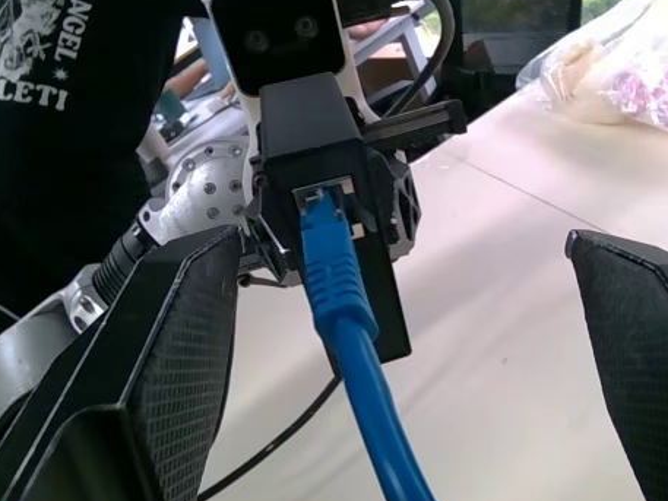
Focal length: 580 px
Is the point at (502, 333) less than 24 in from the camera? yes
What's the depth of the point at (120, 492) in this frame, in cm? Roughly 6.5 cm.
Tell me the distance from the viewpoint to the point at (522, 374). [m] Estimated at 0.364 m.
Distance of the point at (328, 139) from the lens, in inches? I'd estimate 5.1 in.
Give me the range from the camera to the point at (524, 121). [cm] That's 62.1 cm.
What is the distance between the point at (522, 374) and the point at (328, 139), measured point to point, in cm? Approximately 28.3 cm.
